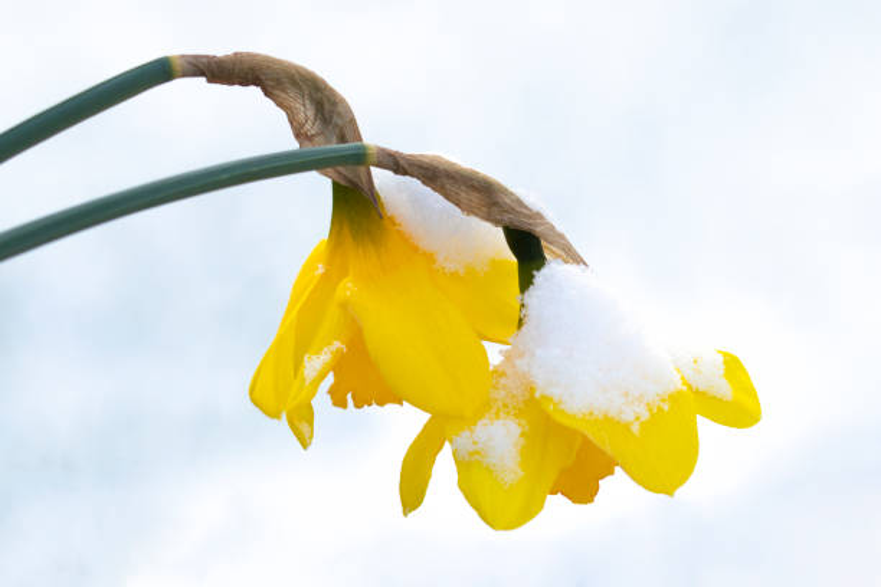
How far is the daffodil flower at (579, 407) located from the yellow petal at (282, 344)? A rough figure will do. roughly 5 cm
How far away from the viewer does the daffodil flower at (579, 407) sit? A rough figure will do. Approximately 25 cm.
